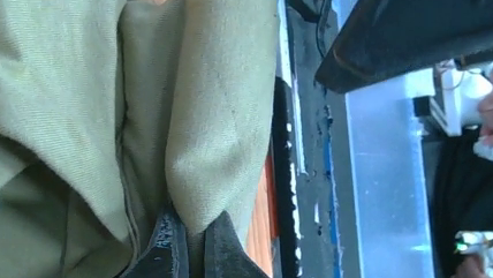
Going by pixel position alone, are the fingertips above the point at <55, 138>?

No.

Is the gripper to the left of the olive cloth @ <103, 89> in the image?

no

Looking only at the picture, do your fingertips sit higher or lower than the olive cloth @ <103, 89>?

The fingertips are lower in the picture.

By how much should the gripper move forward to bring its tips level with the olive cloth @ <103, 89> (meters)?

0.013 meters along the approach axis.

